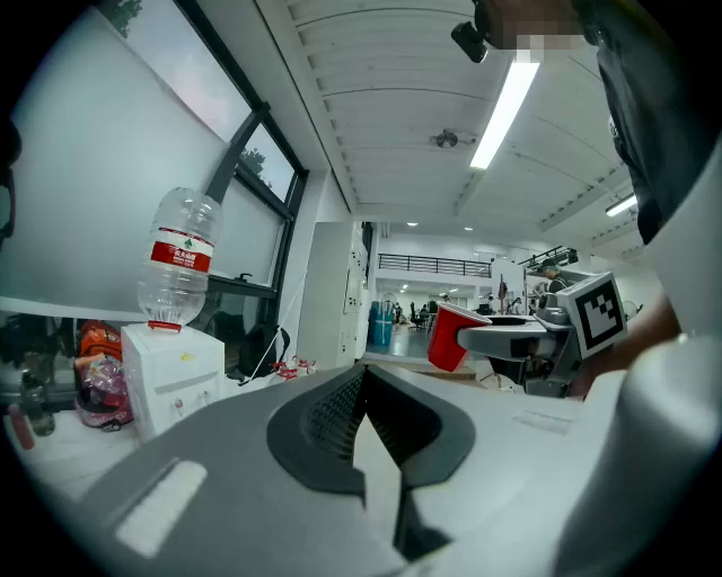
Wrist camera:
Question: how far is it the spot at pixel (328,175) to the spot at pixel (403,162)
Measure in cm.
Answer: 93.4

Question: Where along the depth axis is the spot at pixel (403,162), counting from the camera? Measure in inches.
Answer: 71.7

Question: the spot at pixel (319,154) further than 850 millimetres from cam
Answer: yes

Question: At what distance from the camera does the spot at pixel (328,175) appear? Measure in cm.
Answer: 176.0

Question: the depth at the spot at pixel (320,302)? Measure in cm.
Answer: 148.5

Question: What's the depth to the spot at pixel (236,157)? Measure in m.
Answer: 0.818

